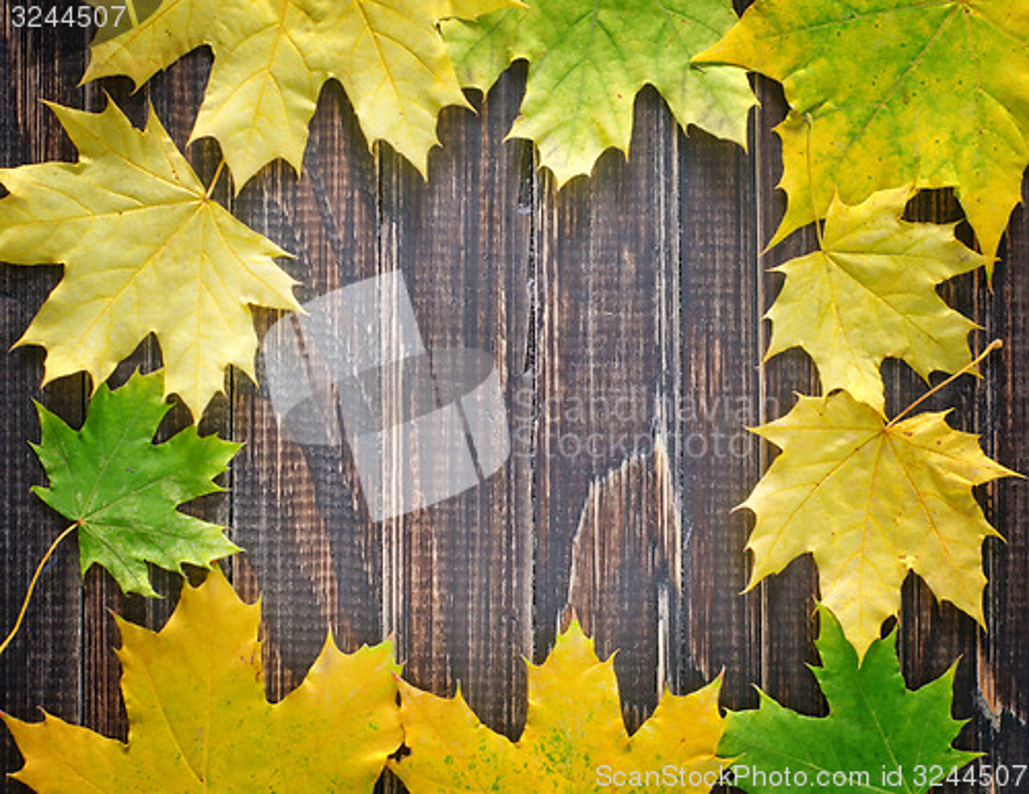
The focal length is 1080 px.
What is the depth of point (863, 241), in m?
0.473
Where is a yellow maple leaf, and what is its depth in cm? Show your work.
Pixel: (873, 509)
Endpoints: (754, 430), (980, 558)
Size in pixels = sqrt((980 - 754)^2 + (558 - 430)^2) = 260 px
True size ≈ 11.5 cm
Distance from the camera = focal length * true size / size in pixels = 1080 * 11.5 / 260 = 47.8 cm
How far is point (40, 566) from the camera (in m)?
0.491
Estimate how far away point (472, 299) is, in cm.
49.2
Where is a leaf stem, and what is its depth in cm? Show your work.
Pixel: (811, 182)
Endpoints: (805, 114), (820, 249)
Size in pixels = sqrt((820 - 805)^2 + (249 - 114)^2) = 136 px
True size ≈ 6.0 cm
Distance from the camera = focal length * true size / size in pixels = 1080 * 6.0 / 136 = 47.6 cm
